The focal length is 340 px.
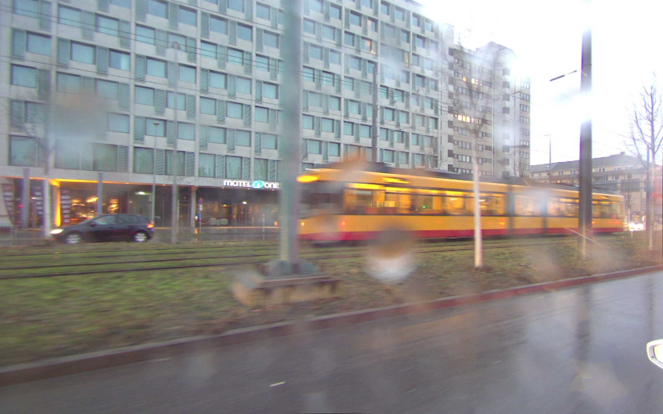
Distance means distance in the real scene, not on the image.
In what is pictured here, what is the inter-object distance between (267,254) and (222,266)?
2056 millimetres

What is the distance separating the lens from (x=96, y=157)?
30750 mm

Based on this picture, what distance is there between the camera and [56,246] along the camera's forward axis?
12.0 m

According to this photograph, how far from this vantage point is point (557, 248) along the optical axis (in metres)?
13.0

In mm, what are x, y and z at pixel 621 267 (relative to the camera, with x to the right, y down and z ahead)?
(7469, 1453, 8823)

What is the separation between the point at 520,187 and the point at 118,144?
109 ft

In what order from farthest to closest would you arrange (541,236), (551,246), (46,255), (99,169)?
(99,169) → (541,236) → (551,246) → (46,255)

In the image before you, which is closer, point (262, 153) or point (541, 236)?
point (541, 236)

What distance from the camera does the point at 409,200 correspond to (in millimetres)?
15026

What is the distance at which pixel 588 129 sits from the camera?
10439mm

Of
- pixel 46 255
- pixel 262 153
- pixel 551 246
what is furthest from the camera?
pixel 262 153

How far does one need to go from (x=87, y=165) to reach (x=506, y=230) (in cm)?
3383

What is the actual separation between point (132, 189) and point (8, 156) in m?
9.14

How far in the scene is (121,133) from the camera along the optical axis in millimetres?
31483

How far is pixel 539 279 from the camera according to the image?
709 centimetres

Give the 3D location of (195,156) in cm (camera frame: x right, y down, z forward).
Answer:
(-1408, -516, 3462)

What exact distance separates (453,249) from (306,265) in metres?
6.29

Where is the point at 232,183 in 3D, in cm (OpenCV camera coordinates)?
(-1083, -266, 3641)

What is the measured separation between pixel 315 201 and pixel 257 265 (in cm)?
761

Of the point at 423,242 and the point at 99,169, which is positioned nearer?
the point at 423,242

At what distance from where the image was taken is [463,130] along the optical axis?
325 inches

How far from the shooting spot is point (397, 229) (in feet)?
48.7

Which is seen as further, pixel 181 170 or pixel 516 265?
pixel 181 170
